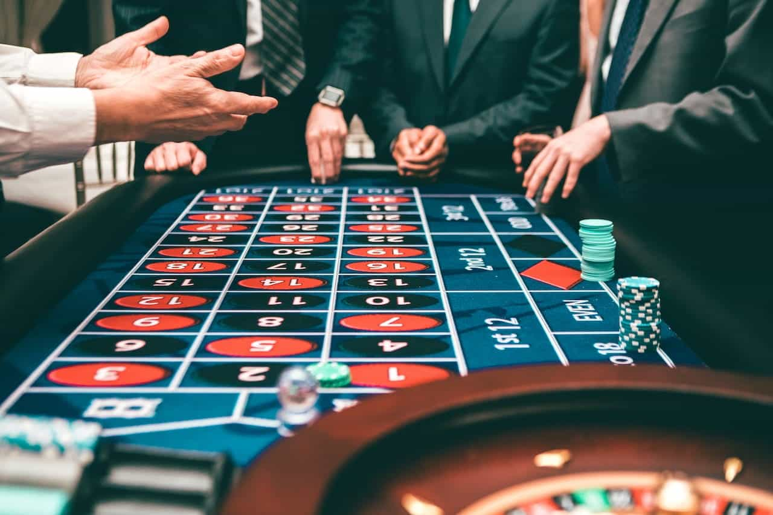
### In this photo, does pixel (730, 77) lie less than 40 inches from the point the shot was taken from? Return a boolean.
False

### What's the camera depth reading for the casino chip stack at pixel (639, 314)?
Roughly 43.7 inches

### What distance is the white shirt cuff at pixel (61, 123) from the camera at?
Roughly 47.8 inches

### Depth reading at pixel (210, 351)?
Roughly 44.1 inches

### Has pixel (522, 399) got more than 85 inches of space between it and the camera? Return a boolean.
False

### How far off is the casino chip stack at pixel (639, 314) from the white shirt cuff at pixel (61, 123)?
Roughly 24.5 inches

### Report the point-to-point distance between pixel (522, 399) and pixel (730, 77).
Roughly 39.6 inches

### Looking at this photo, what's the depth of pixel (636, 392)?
Roughly 35.4 inches

